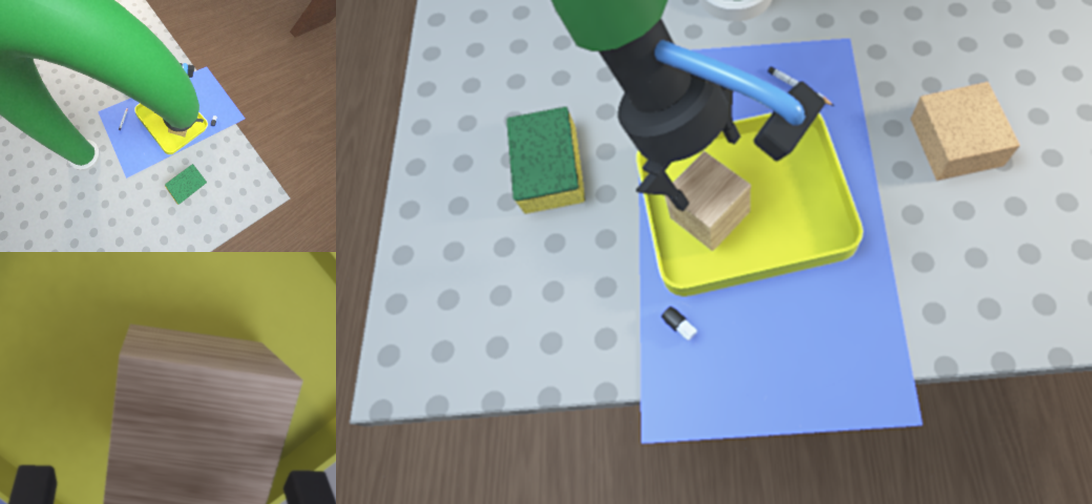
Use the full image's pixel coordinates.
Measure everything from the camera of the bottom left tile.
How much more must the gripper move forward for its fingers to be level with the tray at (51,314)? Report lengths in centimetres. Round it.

8 centimetres

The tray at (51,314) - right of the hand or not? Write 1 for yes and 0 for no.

0

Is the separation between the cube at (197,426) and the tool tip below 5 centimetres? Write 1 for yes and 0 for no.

1

